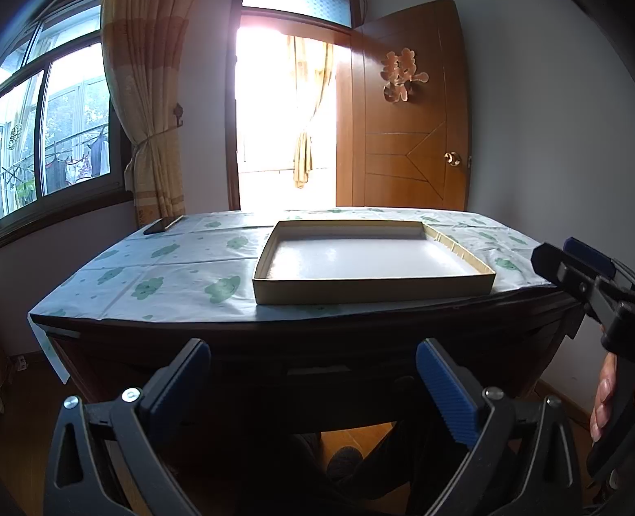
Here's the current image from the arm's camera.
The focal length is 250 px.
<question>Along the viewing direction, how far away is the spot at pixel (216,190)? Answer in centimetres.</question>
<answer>~118.0 cm.</answer>
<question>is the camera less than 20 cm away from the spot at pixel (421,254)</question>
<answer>No.</answer>
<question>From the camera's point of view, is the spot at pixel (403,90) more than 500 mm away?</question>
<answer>Yes.</answer>
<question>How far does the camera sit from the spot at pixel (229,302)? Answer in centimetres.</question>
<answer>~25.3 cm.</answer>
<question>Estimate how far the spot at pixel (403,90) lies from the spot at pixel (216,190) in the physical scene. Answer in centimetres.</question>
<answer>~109.2 cm.</answer>
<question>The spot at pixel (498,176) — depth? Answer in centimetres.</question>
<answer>~76.6 cm.</answer>
